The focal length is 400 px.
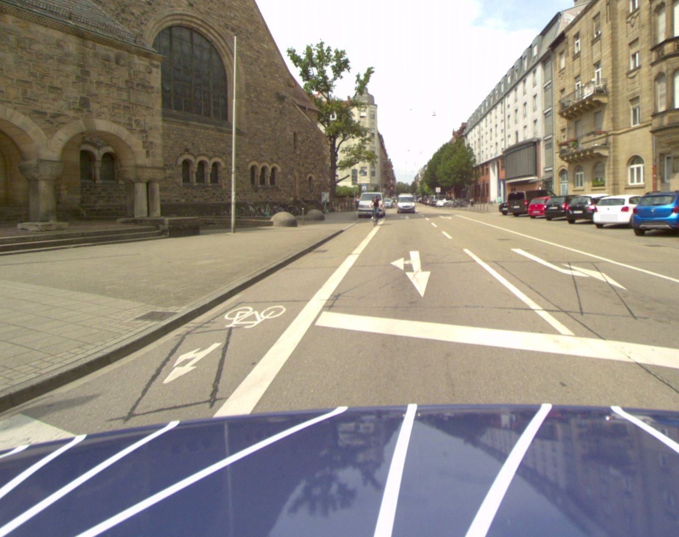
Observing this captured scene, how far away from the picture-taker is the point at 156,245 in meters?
13.8

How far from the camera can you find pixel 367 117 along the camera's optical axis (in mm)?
69872

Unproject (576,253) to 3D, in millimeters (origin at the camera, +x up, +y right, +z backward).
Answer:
(377, 6868, -10490)

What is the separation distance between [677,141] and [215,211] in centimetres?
2683

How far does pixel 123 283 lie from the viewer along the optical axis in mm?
8443

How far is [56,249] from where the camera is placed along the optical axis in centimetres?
1241

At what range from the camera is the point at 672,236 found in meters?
12.9

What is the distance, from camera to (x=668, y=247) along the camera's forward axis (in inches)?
432

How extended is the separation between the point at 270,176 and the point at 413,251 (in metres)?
21.5

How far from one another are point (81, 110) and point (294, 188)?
19.9 m

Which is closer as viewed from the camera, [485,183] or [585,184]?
[585,184]

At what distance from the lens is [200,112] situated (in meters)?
26.3

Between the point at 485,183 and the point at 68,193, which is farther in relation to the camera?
the point at 485,183

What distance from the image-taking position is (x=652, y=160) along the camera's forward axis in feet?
64.6

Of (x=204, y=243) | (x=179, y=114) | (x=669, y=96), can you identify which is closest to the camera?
(x=204, y=243)

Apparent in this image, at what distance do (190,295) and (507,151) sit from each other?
48.7m

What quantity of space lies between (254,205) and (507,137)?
126 ft

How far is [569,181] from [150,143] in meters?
30.4

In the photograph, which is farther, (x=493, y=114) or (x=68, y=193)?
(x=493, y=114)

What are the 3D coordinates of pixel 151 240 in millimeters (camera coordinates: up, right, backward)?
(1062, -5997, -14532)

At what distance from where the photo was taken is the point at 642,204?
12536 millimetres

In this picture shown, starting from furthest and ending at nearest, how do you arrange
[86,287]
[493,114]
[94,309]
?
[493,114] → [86,287] → [94,309]

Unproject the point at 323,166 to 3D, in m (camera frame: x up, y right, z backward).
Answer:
(9.71, -1.25, -37.65)
